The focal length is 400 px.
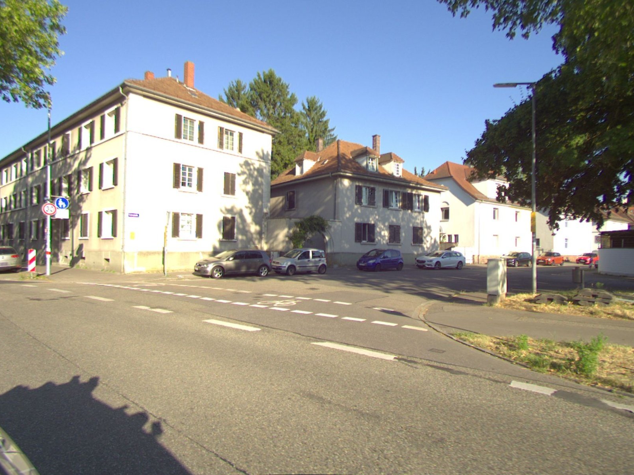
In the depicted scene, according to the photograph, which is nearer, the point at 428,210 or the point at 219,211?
the point at 219,211

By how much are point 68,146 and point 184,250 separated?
12105 millimetres

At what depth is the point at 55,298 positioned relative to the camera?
10717 millimetres

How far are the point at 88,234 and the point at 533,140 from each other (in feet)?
79.0

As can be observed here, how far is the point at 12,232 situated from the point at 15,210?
6.84 ft

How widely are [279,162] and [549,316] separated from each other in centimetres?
3976

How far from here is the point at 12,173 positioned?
126ft

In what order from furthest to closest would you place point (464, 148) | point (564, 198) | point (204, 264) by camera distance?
point (204, 264) → point (564, 198) → point (464, 148)

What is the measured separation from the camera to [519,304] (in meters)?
10.6

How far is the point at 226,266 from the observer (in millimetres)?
20358

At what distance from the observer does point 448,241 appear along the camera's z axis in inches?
1579

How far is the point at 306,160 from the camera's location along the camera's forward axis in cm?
3560

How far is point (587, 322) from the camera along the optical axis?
27.1 feet

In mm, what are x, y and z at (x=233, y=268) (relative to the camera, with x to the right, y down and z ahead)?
(-4340, 1586, 20559)

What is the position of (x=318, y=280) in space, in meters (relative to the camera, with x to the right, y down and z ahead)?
(0.08, 1.85, 17.43)

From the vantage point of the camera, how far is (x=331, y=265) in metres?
29.0

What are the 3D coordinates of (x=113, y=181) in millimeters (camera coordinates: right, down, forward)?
(-11323, -3020, 21754)

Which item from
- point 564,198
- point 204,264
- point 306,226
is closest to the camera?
point 564,198

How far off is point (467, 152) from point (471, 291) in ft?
15.6

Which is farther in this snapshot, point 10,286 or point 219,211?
point 219,211

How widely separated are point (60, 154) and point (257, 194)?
1468cm

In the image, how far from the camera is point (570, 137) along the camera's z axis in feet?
38.7

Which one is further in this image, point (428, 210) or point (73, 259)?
point (428, 210)
